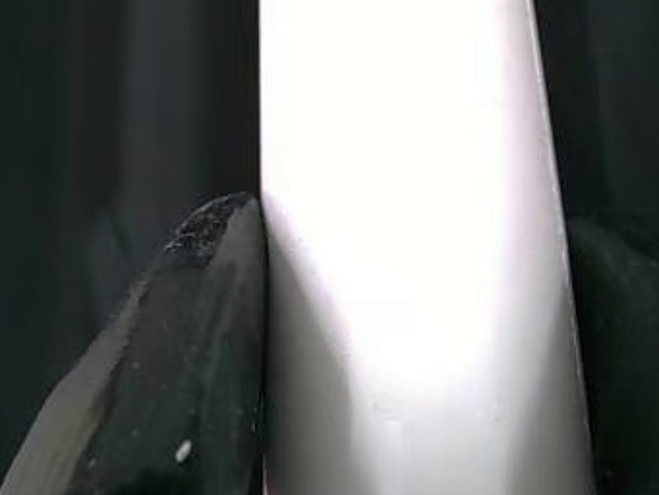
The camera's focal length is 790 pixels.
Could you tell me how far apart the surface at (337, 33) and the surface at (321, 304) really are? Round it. The distance is about 3 cm.
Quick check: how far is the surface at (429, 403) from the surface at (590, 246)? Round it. That's roughly 2 cm.
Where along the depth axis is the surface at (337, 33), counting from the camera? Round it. It's about 9 cm away.
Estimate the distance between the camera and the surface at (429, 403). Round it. About 8 cm from the camera.
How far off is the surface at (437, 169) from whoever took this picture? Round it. Its depth is about 9 cm.
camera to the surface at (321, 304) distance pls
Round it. Close to 9 cm.
